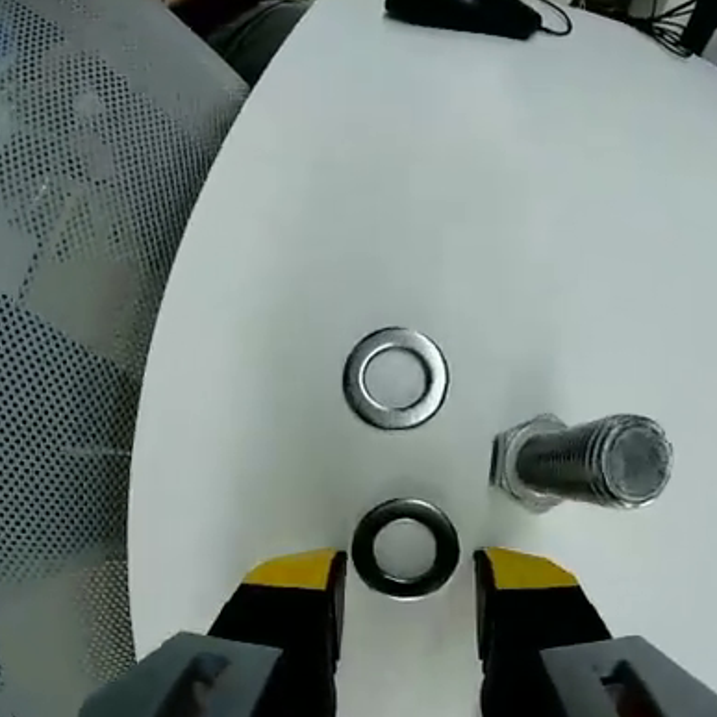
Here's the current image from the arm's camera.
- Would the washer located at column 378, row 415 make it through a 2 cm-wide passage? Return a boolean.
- False
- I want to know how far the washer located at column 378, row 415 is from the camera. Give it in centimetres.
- 13.5 cm
